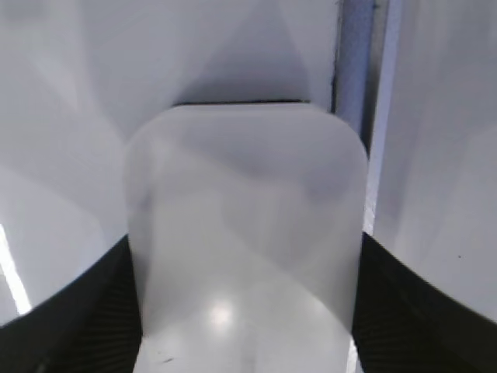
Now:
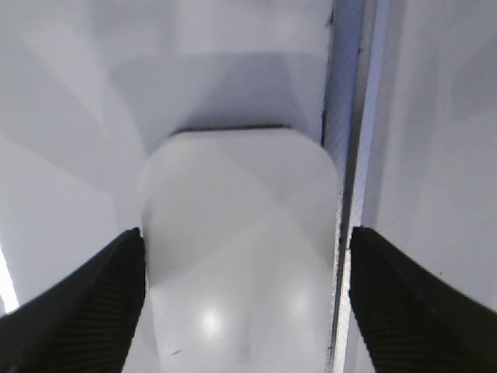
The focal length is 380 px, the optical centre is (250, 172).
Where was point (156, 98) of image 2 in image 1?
[144, 67]
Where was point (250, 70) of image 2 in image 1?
[249, 31]
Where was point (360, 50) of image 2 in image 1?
[375, 6]
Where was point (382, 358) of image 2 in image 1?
on the gripper
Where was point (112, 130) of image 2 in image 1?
[97, 106]
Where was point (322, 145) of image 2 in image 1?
[333, 116]
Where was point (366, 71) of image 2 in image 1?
[383, 29]
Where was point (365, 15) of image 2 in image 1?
out of view
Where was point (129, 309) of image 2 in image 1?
on the gripper
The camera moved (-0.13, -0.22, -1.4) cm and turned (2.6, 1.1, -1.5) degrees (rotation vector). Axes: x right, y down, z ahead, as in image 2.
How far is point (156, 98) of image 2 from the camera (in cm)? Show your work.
In image 1: (144, 67)
Lens distortion: small
Corrected for the turn = (144, 67) rotated by (-2.6, -1.1, 1.5) degrees = (140, 82)
Shift in x = 140 - 156 = -16 px
Pixels from centre = 140 - 250 = -110 px
Depth = (focal length * move right - pixels from centre * move ahead) / shift = (380 * (-0.13) - (-110) * (-1.4)) / (-16) = (-49.4 - 154) / (-16) = -203.4 / (-16) = 12.7 cm
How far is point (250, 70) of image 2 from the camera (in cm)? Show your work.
In image 1: (249, 31)
Lens distortion: small
Corrected for the turn = (249, 31) rotated by (-2.6, -1.1, 1.5) degrees = (245, 50)
Shift in y = 50 - 70 = -20 px
Pixels from centre = 50 - 172 = -122 px
Depth = (focal length * move down - pixels from centre * move ahead) / shift = (380 * (-0.22) - (-122) * (-1.4)) / (-20) = (-83.6 - 170.8) / (-20) = -254.4 / (-20) = 12.7 cm
